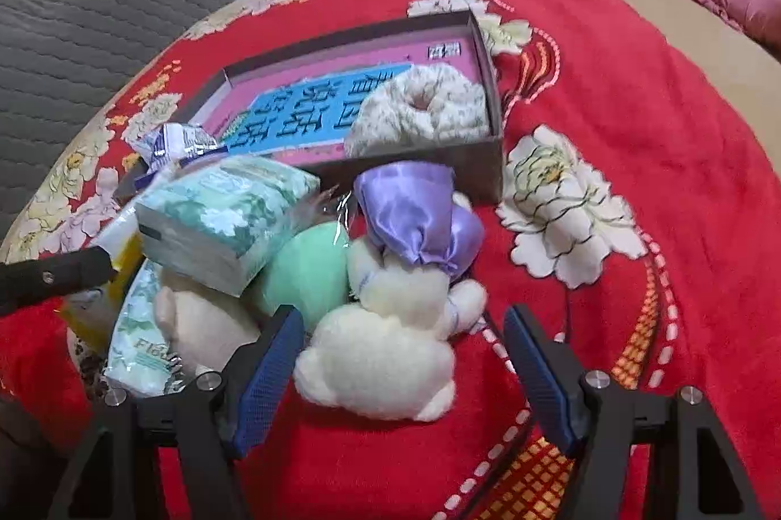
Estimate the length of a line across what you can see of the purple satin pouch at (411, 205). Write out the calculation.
Physical size ≈ 5.2 cm
Endpoints: (388, 163), (453, 279)
Apparent size = √((453 - 388)² + (279 - 163)²) = 133 px
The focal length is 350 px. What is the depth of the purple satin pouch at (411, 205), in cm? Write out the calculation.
Depth = focal length × physical size / apparent size = 350 × 5.2 / 133 = 13.7 cm
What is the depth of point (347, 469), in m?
0.111
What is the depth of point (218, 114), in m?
0.333
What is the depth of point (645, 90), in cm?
22.0
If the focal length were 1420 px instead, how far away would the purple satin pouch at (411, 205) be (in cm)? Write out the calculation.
Depth = focal length × physical size / apparent size = 1420 × 5.2 / 133 = 55.5 cm
